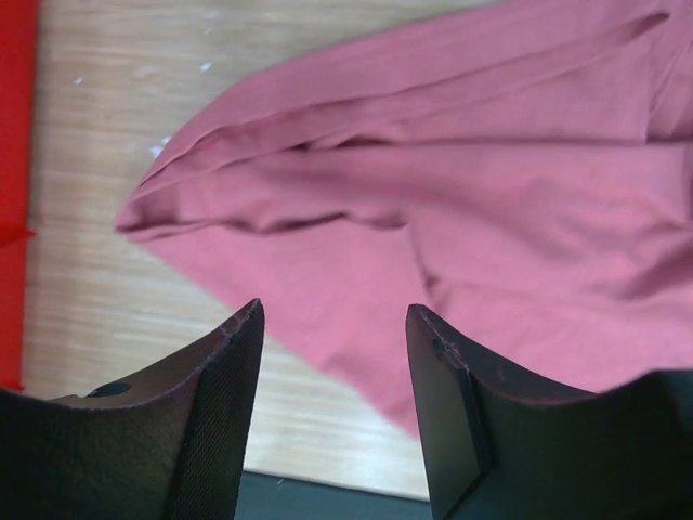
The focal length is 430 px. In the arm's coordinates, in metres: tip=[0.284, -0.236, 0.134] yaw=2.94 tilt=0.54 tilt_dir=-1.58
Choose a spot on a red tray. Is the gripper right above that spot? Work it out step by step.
Red tray: pixel (11, 232)
Spot straight below the gripper: (362, 224)
Error right in the picture ≈ -0.230 m
Error up in the picture ≈ -0.008 m
Picture right, in the arm's axes = (cos(yaw), sin(yaw)) = (cos(2.94), sin(2.94)) = (-0.980, 0.200)
Picture up, in the arm's axes = (-sin(yaw), cos(yaw)) = (-0.200, -0.980)
Move = error right * picture right + error up * picture up = -0.230 * (-0.980, 0.200) + (-0.008) * (-0.200, -0.980) = (0.227, -0.038) m
New position = tip + move = (0.284, -0.236) + (0.227, -0.038) = (0.511, -0.274) m
Length of the move = sqrt(0.227^2 + (-0.038)^2) = 0.230 m
Lined up (within 0.02 m)? 0.230 >= 0.02, so no
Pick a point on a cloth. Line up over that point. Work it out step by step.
Cloth: pixel (484, 165)
Spot straight below the gripper: (362, 224)
Error right in the picture ≈ 0.069 m
Error up in the picture ≈ 0.039 m
Picture right, in the arm's axes = (cos(yaw), sin(yaw)) = (cos(2.94), sin(2.94)) = (-0.980, 0.200)
Picture up, in the arm's axes = (-sin(yaw), cos(yaw)) = (-0.200, -0.980)
Move = error right * picture right + error up * picture up = 0.069 * (-0.980, 0.200) + 0.039 * (-0.200, -0.980) = (-0.075, -0.024) m
New position = tip + move = (0.284, -0.236) + (-0.075, -0.024) = (0.209, -0.260) m
Length of the move = sqrt((-0.075)^2 + (-0.024)^2) = 0.079 m
Lined up to begin with (within 0.02 m)? 0.079 >= 0.02, so no
